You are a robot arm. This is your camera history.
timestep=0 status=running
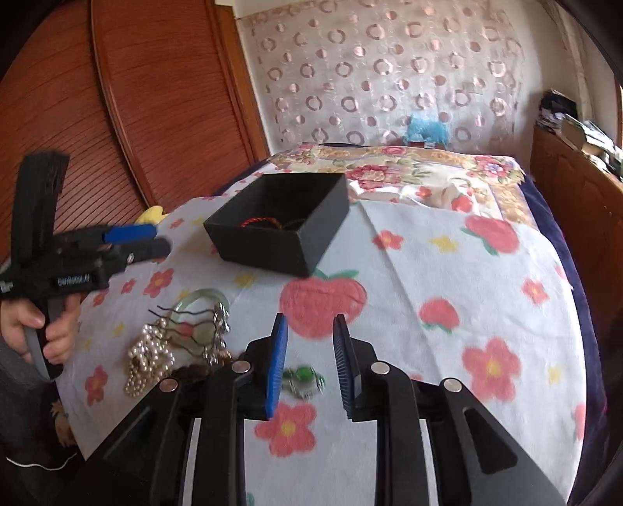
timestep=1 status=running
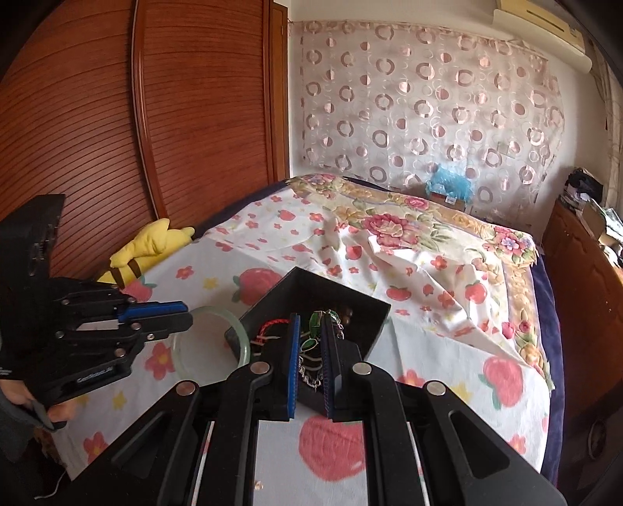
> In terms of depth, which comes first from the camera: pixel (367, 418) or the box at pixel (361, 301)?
pixel (367, 418)
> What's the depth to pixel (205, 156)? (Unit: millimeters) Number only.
884
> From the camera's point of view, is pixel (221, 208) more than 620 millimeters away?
Yes
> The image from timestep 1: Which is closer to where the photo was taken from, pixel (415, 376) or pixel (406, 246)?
pixel (415, 376)
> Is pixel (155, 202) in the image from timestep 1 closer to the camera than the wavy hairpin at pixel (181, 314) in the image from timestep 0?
No
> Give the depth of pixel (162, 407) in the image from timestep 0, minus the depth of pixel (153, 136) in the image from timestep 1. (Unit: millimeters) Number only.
-580
